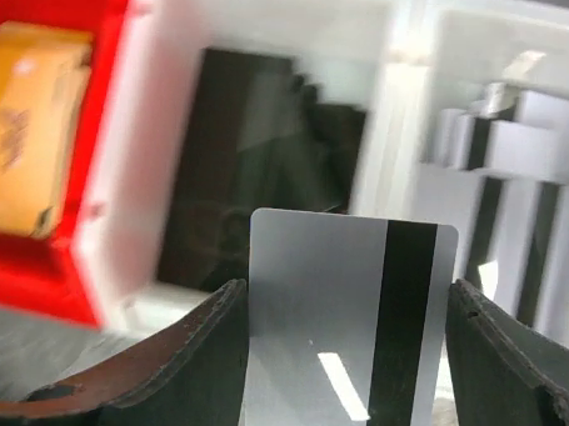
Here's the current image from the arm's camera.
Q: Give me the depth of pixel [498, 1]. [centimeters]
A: 22.2 centimeters
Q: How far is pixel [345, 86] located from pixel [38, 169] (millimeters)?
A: 170 millimeters
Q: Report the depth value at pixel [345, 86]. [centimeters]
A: 30.1 centimeters
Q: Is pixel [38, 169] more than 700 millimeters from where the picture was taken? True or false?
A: false
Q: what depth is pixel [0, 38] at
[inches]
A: 12.5 inches
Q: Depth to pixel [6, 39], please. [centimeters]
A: 31.7 centimeters
